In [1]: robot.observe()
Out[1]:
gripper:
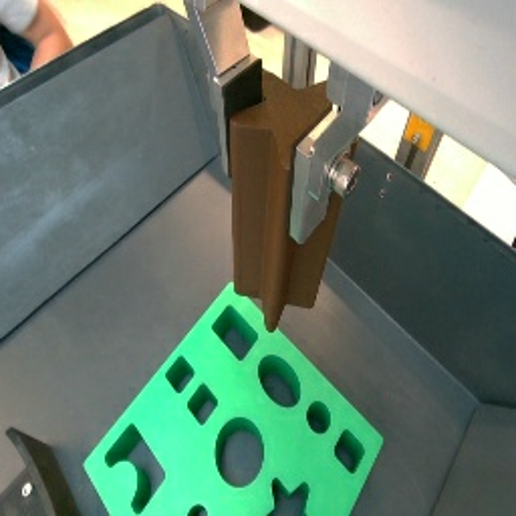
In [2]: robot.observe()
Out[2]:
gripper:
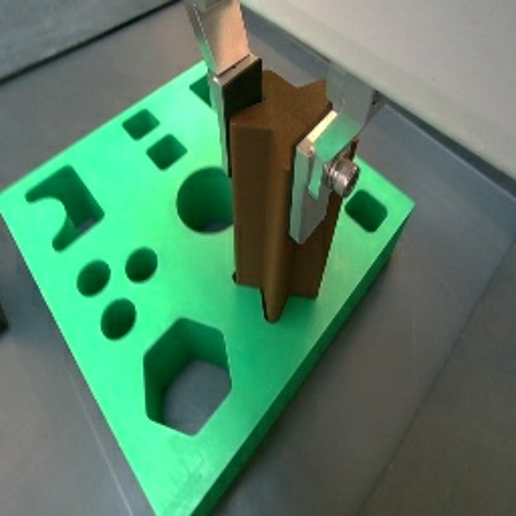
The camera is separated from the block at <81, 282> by 216mm.
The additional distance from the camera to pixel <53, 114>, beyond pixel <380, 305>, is 107mm.
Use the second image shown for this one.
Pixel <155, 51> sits 429mm from the camera.
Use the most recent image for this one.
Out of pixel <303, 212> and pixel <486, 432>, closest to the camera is pixel <303, 212>.
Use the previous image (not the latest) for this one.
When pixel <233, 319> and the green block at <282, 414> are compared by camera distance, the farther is pixel <233, 319>.
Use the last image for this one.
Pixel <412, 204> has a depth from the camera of 245mm.
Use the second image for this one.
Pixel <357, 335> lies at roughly 248mm from the camera.
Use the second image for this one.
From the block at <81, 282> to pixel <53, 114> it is 238mm.
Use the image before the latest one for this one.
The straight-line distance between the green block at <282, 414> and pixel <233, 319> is 124mm.
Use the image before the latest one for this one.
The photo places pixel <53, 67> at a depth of 455mm.
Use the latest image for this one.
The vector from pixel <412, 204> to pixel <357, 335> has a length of 88mm.
